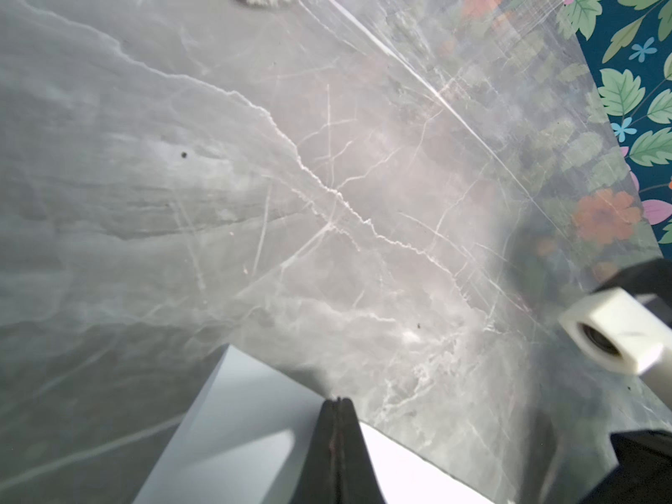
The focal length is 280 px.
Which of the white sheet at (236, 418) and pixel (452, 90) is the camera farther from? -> pixel (452, 90)
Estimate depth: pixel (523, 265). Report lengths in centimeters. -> about 18.9 cm
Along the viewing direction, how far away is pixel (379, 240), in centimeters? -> about 13.2 cm
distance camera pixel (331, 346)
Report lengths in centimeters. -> about 10.7 cm
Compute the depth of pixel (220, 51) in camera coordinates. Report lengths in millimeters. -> about 116 mm
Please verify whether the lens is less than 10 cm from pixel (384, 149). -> nope
